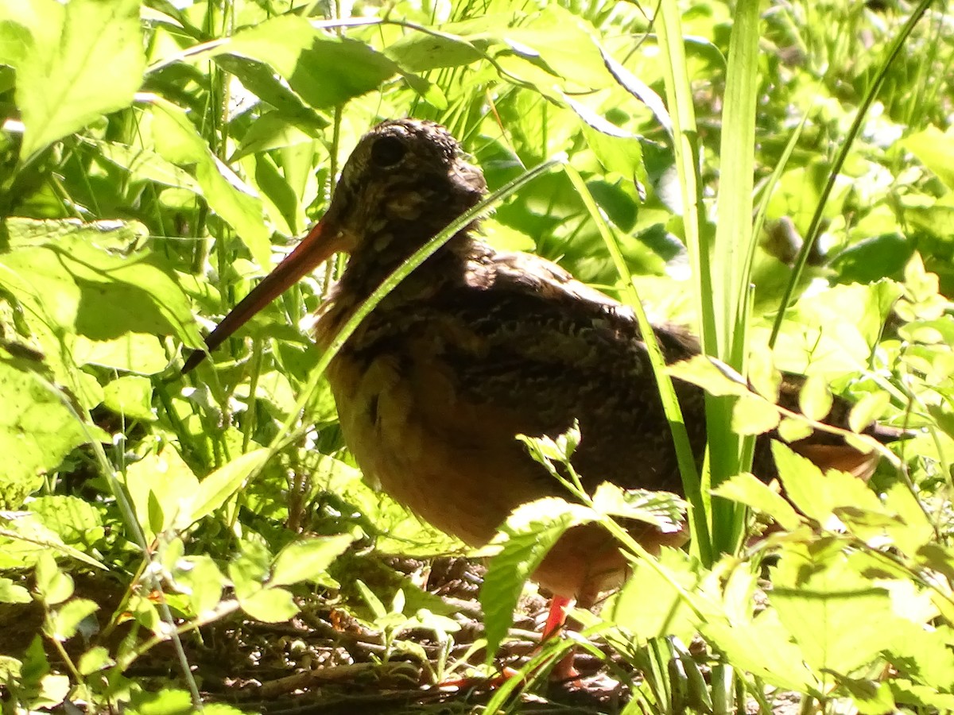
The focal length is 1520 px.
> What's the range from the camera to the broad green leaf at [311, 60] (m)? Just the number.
0.44
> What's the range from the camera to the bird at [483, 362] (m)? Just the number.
0.54
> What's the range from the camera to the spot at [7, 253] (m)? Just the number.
0.41
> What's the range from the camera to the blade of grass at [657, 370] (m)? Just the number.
0.44
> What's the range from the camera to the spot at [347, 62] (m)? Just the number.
0.44
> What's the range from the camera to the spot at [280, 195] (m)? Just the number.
0.55
